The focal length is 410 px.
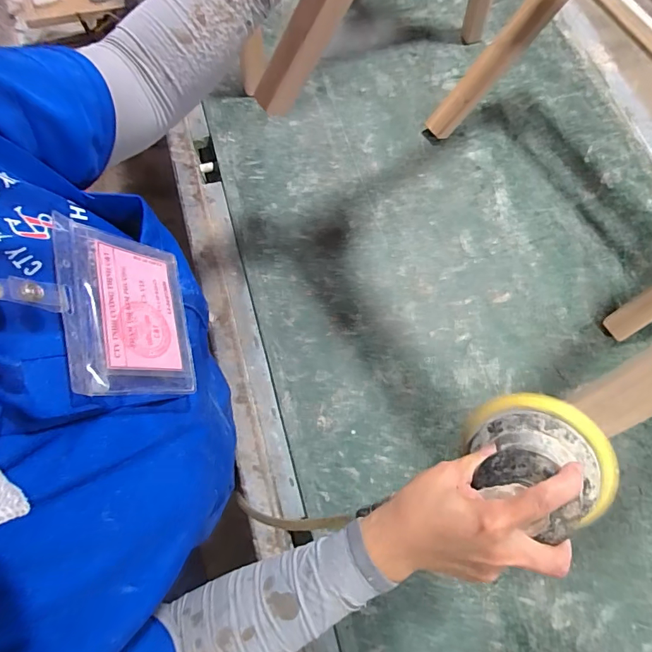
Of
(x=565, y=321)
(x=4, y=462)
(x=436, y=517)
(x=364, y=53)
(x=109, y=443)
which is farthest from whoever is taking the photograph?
(x=364, y=53)

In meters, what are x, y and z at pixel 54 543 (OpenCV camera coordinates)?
(-0.127, 0.101, 0.194)

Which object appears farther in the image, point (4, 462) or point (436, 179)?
point (436, 179)

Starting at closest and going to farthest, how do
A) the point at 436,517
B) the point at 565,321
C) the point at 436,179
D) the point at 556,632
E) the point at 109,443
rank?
1. the point at 109,443
2. the point at 436,517
3. the point at 556,632
4. the point at 565,321
5. the point at 436,179

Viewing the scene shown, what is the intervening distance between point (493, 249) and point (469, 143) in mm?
238

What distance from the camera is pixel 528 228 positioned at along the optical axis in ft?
2.51

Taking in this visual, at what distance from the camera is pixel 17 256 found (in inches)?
8.34

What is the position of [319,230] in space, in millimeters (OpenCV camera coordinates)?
(-12, -174, 754)

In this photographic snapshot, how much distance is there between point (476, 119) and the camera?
0.84m

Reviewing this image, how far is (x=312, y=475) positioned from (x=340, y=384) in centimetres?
14.4

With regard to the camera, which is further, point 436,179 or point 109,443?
point 436,179

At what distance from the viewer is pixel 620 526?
2.004 feet

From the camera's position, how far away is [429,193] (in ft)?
2.57

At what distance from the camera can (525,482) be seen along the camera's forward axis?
0.29 m

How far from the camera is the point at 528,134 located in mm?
833

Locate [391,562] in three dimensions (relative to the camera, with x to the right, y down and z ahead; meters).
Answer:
(0.047, 0.172, 0.301)

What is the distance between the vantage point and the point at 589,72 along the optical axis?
885mm

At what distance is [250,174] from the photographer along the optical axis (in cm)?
79.4

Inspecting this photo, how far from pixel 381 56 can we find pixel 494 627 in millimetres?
1055

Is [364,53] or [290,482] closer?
[290,482]

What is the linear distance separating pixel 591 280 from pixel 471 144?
343 mm

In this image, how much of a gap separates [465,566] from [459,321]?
1.538ft

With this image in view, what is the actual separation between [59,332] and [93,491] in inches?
3.32
